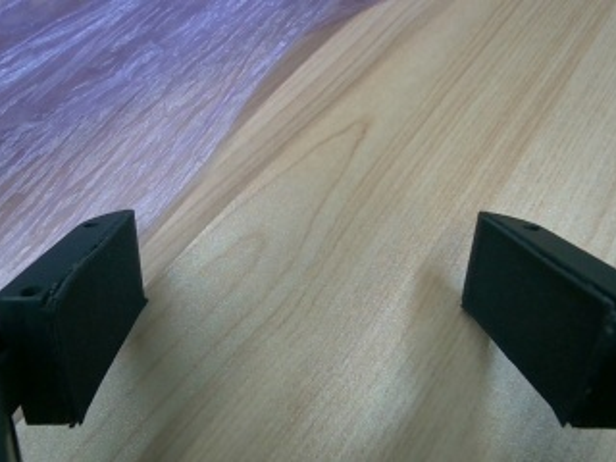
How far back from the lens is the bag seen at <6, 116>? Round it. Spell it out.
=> Twelve centimetres
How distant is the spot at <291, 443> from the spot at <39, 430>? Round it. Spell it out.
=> Five centimetres
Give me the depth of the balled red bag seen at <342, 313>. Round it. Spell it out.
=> No balled red bag in this image
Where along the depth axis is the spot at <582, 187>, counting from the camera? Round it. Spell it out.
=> Twelve centimetres
